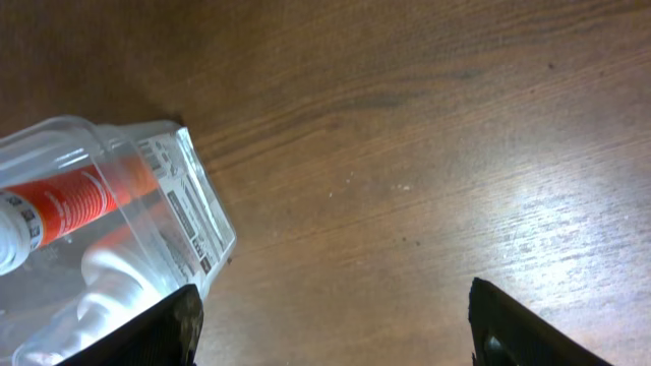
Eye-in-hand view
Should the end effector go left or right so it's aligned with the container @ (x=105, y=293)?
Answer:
left
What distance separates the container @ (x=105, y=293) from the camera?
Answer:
15.6 cm
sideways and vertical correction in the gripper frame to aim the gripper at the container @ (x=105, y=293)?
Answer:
10.4 cm to the left, then 4.2 cm down
